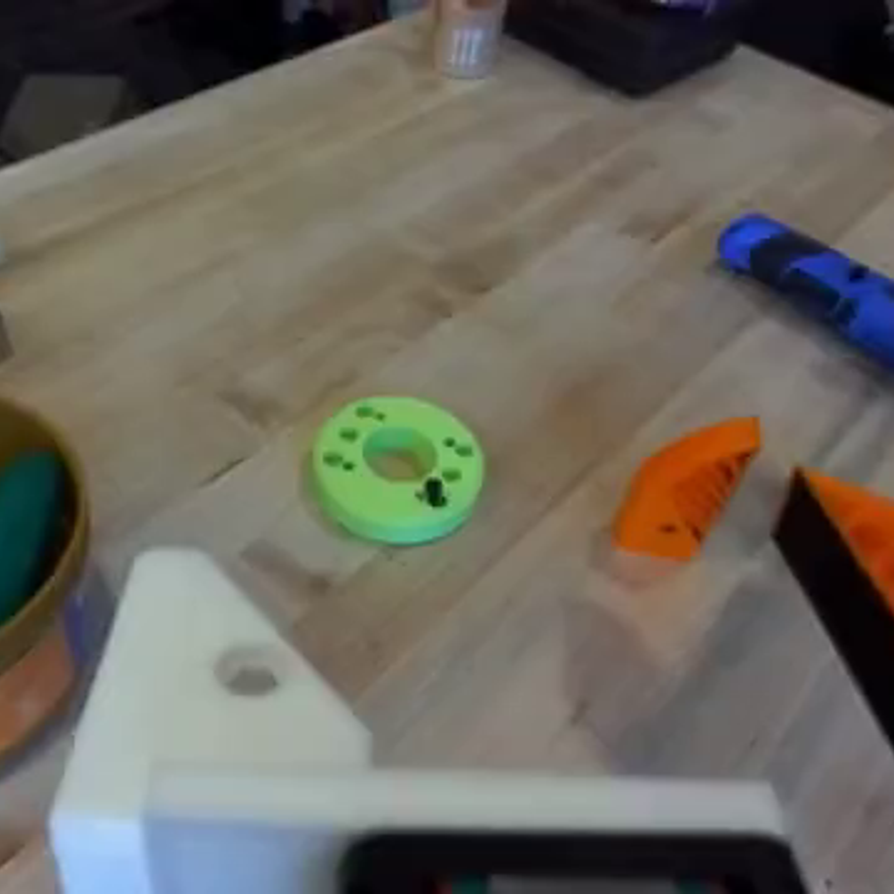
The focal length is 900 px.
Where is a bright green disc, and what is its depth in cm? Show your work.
Position in the image: (398, 455)
Endpoints: (311, 470), (483, 470)
Apparent size = 483 − 311 = 172 px
Physical size ≈ 8.9 cm
Depth = focal length × physical size ÷ apparent size = 900 × 8.9 ÷ 172 = 46.6 cm
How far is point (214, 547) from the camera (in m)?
0.45
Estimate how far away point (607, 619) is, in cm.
43.8
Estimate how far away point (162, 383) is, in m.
0.52
